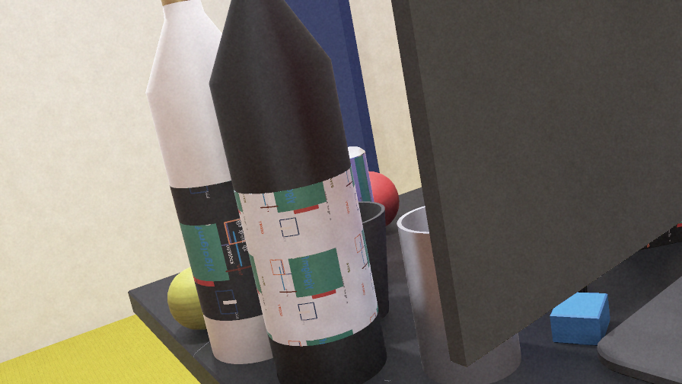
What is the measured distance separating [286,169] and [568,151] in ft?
0.700

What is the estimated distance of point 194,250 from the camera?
1.756 feet

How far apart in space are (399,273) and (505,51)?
1.505ft

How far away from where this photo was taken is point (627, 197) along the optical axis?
29.9 centimetres

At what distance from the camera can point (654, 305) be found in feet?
1.612

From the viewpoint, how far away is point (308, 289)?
0.457m

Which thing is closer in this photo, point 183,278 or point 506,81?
point 506,81

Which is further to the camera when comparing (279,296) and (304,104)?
(279,296)

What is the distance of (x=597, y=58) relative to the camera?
0.906 ft

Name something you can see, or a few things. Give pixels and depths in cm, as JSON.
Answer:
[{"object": "block", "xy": [581, 319], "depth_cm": 47.0}]

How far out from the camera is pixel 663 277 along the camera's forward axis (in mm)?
556

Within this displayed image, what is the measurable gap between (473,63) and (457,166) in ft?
0.119

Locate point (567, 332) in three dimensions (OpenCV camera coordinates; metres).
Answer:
(0.165, 0.103, 0.478)

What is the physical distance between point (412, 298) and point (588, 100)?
0.228 m

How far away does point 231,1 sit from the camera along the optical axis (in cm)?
44.6

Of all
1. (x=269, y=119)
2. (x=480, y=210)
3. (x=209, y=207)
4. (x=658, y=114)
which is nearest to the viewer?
(x=480, y=210)

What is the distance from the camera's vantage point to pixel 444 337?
0.448 m

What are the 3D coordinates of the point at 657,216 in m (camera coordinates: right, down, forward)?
(0.153, 0.012, 0.318)
